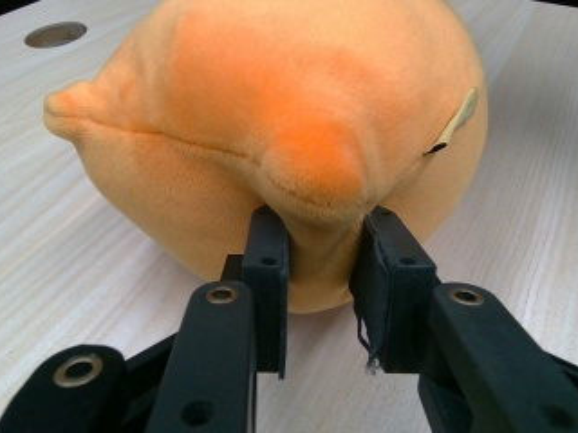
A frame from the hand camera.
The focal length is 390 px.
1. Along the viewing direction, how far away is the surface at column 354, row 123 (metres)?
0.084 metres
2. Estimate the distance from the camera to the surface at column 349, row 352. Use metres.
0.139 metres
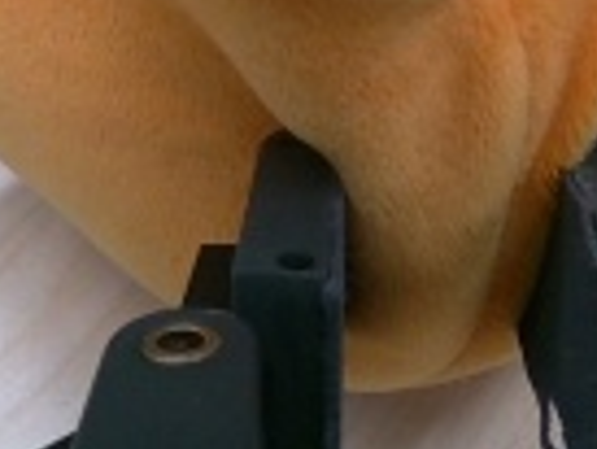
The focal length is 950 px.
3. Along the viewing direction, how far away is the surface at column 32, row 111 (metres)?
0.100 metres
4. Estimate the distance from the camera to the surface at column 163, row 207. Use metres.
0.102 metres
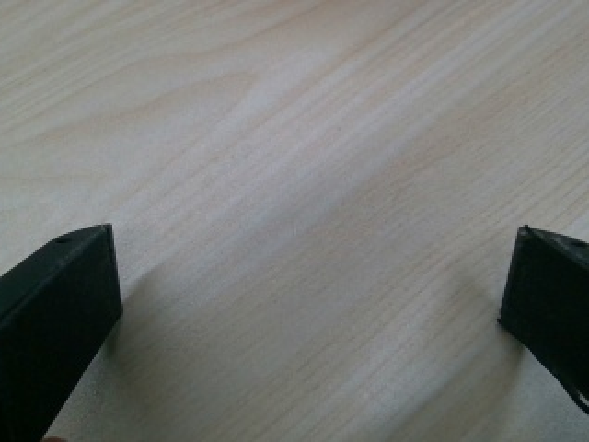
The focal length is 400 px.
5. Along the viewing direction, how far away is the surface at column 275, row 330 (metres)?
0.096 metres
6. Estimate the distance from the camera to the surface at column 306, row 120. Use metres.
0.121 metres
